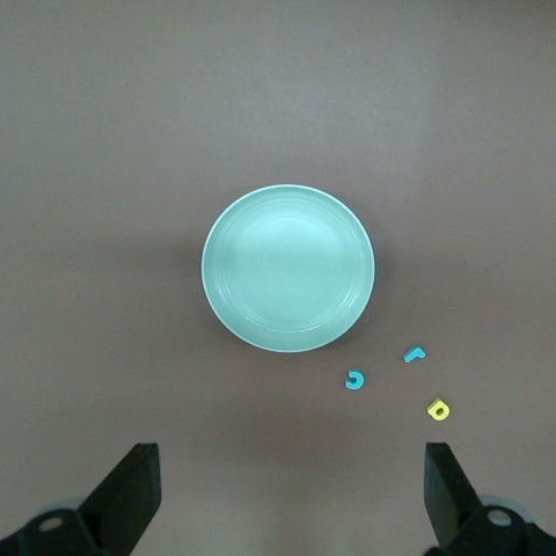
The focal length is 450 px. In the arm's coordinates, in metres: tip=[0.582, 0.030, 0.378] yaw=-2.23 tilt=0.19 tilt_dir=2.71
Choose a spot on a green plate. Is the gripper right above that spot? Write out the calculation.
Green plate: at (289, 261)
Spot straight below the gripper: (299, 250)
Gap right in the picture: about -0.012 m
Gap up in the picture: about -0.013 m
Picture right, in the arm's axes = (cos(yaw), sin(yaw)) = (cos(-2.23), sin(-2.23)) = (-0.612, -0.790)
Picture up, in the arm's axes = (-sin(yaw), cos(yaw)) = (0.790, -0.612)
Move = gap right * picture right + gap up * picture up = -0.012 * (-0.612, -0.790) + (-0.013) * (0.790, -0.612) = (-0.003, 0.017) m
New position = tip + move = (0.582, 0.030) + (-0.003, 0.017) = (0.579, 0.047) m
Distance to move = sqrt((-0.003)^2 + 0.017^2) = 0.017 m
Lined up (within 0.02 m)? 0.017 < 0.02, so yes
